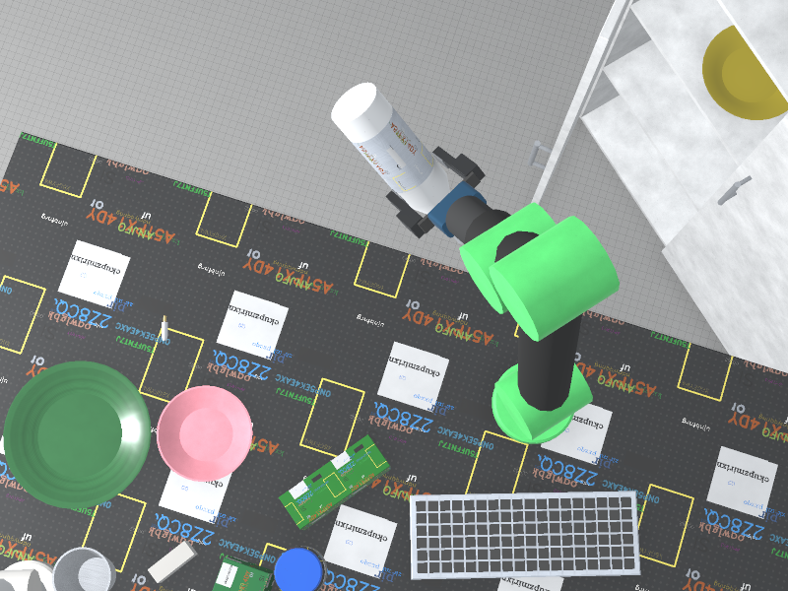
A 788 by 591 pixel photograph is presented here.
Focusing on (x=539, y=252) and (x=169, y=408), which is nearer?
(x=539, y=252)

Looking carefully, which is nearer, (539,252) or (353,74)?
(539,252)

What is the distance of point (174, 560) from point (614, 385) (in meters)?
0.75

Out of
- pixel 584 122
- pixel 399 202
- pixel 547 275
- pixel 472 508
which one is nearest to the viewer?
pixel 547 275

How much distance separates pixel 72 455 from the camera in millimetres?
2044

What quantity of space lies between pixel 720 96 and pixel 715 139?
0.34 m

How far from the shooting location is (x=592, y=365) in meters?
2.08

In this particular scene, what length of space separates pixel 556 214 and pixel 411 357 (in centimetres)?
98.6

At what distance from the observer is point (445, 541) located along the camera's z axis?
2007 mm

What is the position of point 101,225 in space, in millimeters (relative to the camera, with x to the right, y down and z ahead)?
(-483, -116, 2121)

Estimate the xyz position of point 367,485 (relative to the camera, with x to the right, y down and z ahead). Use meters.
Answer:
(-0.041, 0.299, 2.026)

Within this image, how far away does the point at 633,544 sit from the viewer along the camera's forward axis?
6.592 ft

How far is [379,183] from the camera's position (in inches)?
116.94

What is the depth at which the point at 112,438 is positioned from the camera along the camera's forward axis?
2.05m

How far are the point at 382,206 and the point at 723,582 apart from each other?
1274 mm

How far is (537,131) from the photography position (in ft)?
9.83

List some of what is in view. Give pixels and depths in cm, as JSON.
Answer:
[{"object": "box", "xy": [335, 483], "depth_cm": 193.9}, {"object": "plate", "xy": [204, 433], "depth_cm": 205.1}]

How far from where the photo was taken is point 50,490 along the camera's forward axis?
2.02 m
